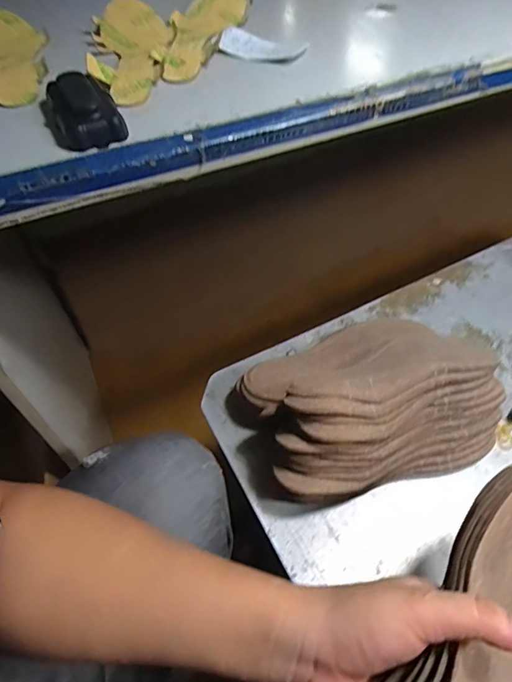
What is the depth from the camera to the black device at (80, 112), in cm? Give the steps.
Edges: (60, 74), (101, 149)
Actual span across the view ≈ 7.4 cm
Apparent span = √((101 - 60)² + (149 - 74)²) = 85 px
Focal length ≈ 450 px
Distance = focal length · actual span / apparent span = 450 · 7.4 / 85 = 39.2 cm
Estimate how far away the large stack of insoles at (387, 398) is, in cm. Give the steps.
Edges: (262, 418), (496, 358)
Actual span across the view ≈ 26.5 cm
Apparent span = √((496 - 262)² + (418 - 358)²) = 242 px
Distance = focal length · actual span / apparent span = 450 · 26.5 / 242 = 49.3 cm
